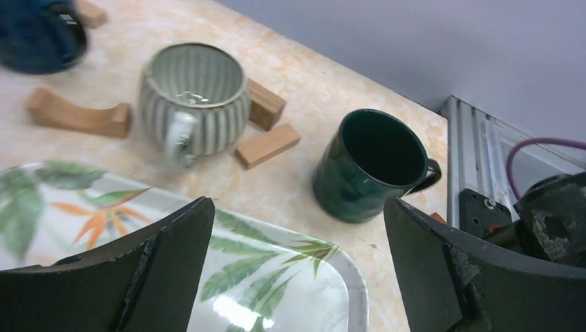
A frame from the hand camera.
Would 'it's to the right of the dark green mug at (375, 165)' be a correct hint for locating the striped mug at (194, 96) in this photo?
no
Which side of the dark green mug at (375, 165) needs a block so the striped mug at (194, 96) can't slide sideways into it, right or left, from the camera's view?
left
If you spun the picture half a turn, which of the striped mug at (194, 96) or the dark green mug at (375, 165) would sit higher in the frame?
the dark green mug
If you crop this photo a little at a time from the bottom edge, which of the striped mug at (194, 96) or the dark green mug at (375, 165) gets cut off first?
the dark green mug
